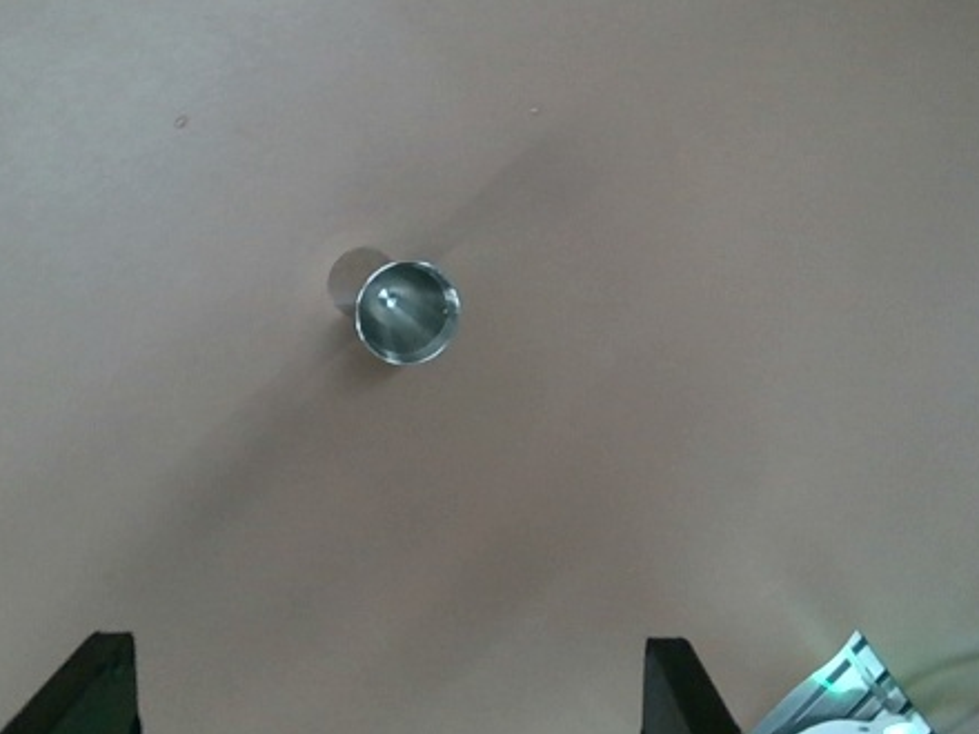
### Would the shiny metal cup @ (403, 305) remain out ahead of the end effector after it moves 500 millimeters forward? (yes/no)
No

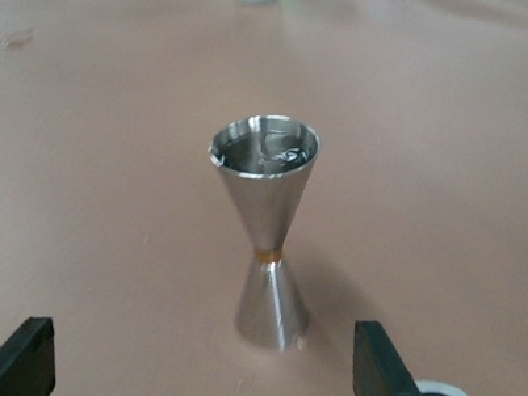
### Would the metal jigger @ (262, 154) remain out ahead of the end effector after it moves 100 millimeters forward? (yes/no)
No

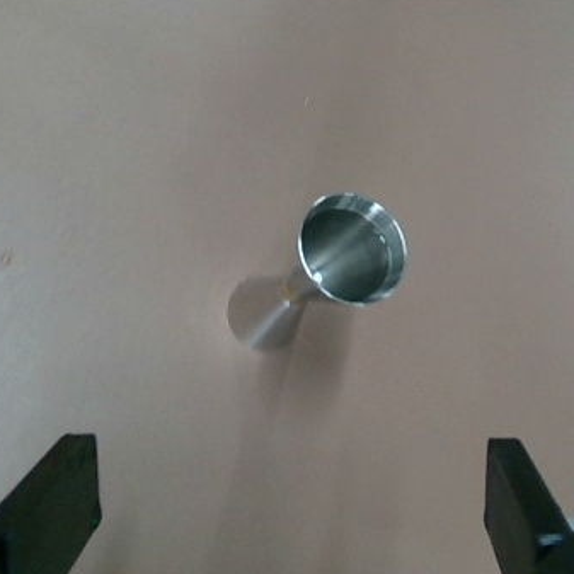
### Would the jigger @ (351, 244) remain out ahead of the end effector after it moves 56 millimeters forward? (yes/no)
Yes

